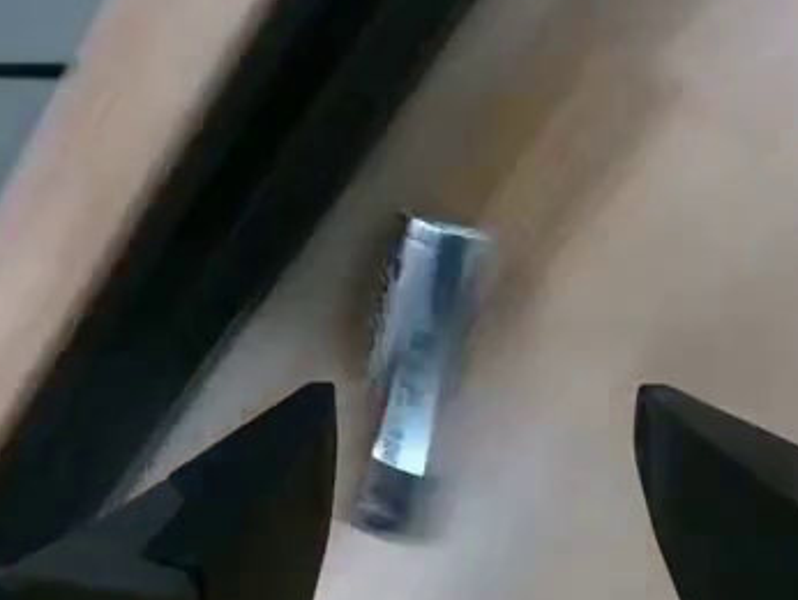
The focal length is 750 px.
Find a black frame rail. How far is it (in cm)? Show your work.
Location: (310, 125)
Endpoints: (174, 167), (297, 253)
Span in the image = sqrt((297 - 174)^2 + (253 - 167)^2) = 150 px
Real span: about 2.1 cm
Distance = focal length * real span / span in the image = 750 * 2.1 / 150 = 10.5 cm
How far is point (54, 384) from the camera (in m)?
0.11
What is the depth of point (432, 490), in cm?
11.8
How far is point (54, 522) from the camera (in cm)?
12.2
